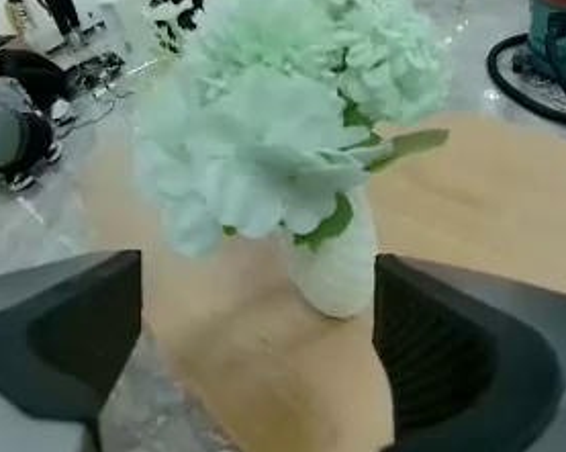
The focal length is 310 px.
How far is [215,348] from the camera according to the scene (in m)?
0.34

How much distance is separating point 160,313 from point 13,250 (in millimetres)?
1426

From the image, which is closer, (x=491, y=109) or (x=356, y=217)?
(x=356, y=217)

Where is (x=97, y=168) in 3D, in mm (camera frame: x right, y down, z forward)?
(-396, -100, 595)

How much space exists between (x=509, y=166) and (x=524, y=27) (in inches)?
60.37

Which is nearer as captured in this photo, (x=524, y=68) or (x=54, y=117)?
(x=524, y=68)

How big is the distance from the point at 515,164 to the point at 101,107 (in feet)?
7.81

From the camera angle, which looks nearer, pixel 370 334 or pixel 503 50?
pixel 370 334

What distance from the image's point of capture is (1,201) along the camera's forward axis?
5.055 ft

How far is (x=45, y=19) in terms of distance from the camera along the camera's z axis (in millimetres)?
3681

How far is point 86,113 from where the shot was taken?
75.84 inches

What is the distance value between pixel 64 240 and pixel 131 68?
1.82 m

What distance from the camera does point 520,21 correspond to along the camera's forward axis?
1205 mm

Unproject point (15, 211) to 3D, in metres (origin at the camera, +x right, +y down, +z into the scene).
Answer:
(-1.476, 0.037, 1.434)

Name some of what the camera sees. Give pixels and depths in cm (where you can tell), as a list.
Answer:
- flowers [287, 95]
- small white vase [334, 270]: 25.0 cm

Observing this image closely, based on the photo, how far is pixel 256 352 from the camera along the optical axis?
329 mm

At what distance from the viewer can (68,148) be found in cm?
168.9

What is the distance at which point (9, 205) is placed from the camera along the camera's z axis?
4.878 ft
